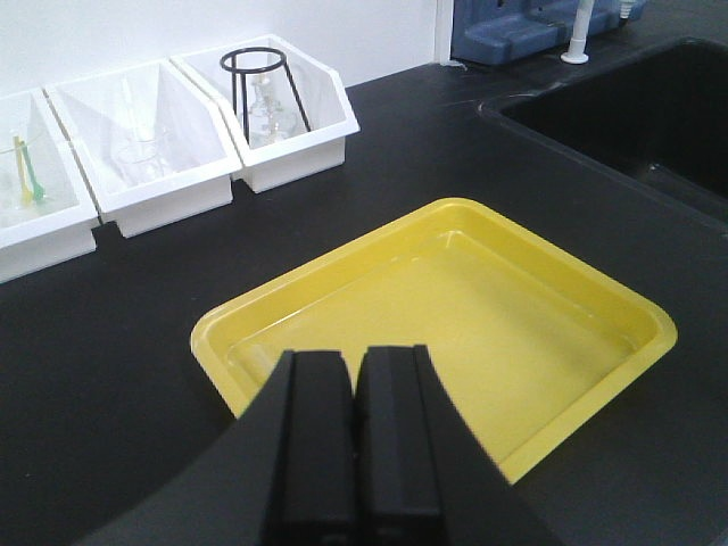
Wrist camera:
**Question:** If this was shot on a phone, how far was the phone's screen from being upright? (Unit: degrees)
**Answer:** 42

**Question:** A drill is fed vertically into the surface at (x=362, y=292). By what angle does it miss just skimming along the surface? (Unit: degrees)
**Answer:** 87

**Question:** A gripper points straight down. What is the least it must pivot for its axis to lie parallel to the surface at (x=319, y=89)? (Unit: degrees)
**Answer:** 8

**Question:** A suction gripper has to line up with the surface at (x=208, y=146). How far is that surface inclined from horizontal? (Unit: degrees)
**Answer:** 84

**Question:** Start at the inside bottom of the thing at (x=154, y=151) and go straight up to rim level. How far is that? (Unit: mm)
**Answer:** 102

